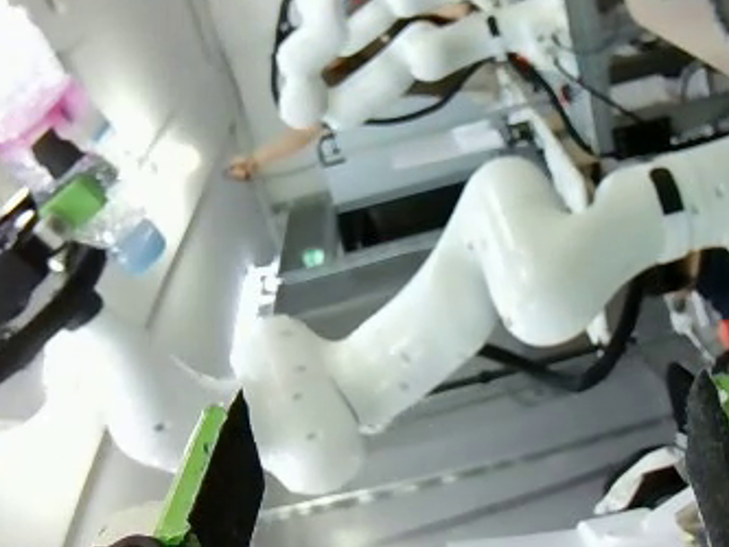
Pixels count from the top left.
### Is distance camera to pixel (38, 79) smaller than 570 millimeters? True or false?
True.

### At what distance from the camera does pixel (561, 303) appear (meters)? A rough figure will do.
About 0.77 meters.

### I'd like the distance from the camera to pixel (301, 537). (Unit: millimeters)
About 4022 millimeters.

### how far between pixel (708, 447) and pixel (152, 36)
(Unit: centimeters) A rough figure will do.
About 437 centimeters.

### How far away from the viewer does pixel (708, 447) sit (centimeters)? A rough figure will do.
About 12 centimeters.

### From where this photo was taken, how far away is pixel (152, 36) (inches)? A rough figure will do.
About 162 inches.

